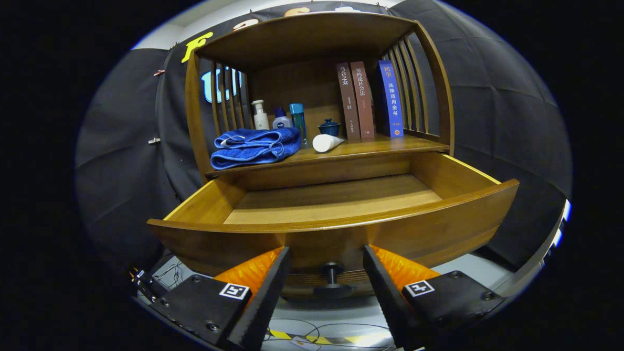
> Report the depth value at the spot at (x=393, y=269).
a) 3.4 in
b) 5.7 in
a
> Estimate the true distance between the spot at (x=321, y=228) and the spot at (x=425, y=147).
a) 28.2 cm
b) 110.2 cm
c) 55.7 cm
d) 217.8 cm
a
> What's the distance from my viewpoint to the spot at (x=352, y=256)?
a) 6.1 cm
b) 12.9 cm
b
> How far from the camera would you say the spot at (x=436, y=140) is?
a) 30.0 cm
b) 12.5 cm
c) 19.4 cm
a
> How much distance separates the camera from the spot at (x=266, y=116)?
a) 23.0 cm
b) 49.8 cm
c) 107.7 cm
b
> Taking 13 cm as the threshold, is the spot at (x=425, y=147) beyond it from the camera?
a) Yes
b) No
a
